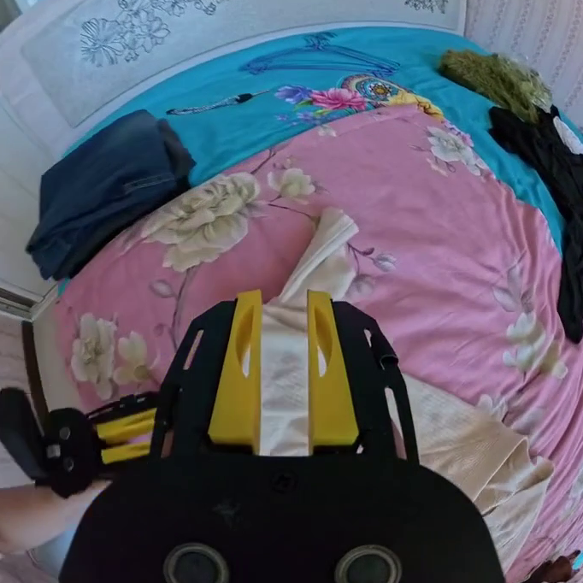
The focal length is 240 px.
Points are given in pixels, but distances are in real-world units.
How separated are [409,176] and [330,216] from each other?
5.53 inches

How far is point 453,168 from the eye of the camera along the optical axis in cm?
30.2

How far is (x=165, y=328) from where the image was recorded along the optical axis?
250mm

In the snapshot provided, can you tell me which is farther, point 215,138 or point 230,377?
point 215,138

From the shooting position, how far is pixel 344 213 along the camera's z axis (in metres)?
0.28

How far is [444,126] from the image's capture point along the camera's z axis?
1.136 ft

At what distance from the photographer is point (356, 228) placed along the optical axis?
0.27 meters

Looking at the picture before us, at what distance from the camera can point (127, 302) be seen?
0.26 meters

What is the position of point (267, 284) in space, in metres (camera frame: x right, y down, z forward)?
(-0.026, -0.008, 0.263)

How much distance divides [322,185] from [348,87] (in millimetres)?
342

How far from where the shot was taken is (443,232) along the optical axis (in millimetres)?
265

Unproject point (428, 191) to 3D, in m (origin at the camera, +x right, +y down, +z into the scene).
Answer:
(0.189, -0.137, 0.286)

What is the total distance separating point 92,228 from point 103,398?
23.6 centimetres

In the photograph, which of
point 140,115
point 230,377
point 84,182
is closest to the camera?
point 230,377

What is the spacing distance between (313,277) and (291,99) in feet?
1.31

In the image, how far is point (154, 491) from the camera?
38 mm

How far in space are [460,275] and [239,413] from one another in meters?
0.29

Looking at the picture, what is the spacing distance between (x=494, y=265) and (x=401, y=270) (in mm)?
139

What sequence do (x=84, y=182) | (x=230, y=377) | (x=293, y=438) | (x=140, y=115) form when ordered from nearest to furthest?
(x=230, y=377), (x=293, y=438), (x=84, y=182), (x=140, y=115)

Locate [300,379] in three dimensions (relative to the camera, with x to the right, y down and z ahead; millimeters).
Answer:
(9, 84, 222)

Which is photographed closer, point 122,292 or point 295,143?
point 122,292

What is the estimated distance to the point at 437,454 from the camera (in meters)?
0.20

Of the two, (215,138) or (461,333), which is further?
(215,138)
